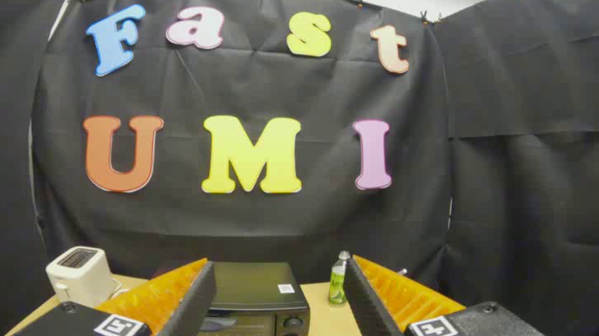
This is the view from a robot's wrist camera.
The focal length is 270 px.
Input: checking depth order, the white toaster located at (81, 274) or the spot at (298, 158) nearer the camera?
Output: the white toaster located at (81, 274)
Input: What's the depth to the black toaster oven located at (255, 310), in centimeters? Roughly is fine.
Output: about 40 centimeters
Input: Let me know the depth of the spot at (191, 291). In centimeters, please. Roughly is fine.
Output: about 10 centimeters
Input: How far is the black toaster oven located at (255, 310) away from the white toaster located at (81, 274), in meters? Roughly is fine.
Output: about 0.44 meters
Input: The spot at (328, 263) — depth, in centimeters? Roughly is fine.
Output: about 94 centimeters
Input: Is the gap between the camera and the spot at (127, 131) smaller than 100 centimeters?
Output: yes
